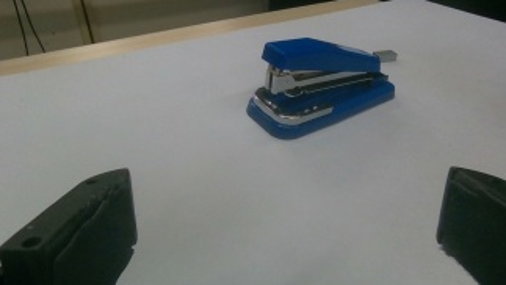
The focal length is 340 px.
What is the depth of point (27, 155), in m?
0.231
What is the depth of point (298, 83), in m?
0.259
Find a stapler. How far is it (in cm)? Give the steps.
Pixel: (325, 82)
Edge pixels: (316, 129), (329, 43)
Size in pixels = sqrt((329 - 316)^2 + (129 - 43)^2) = 87 px
Real size ≈ 6.6 cm
Distance = focal length * real size / size in pixels = 340 * 6.6 / 87 = 25.8 cm
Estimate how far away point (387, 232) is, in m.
0.193
